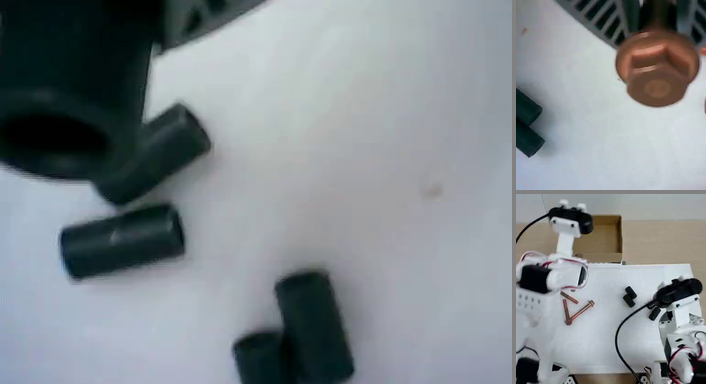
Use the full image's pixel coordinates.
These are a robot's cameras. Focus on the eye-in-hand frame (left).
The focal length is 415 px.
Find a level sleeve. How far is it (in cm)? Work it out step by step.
Position in the image: (122, 242)
Endpoints: (115, 216), (129, 267)
Apparent size = √((129 - 115)² + (267 - 216)²) = 53 px
True size ≈ 3.3 cm
Distance = focal length × true size / apparent size = 415 × 3.3 / 53 = 25.8 cm
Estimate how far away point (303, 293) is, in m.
0.255
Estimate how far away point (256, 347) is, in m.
0.253
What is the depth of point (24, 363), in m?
0.244
